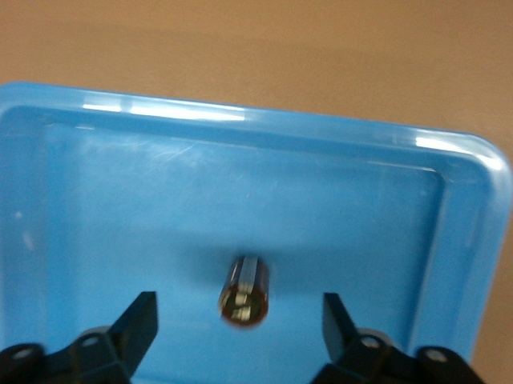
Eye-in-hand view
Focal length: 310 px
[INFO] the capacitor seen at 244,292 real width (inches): 1
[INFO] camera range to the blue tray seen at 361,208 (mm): 214
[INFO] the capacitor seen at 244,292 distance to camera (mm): 178
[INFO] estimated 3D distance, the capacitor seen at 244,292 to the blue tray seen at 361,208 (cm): 10
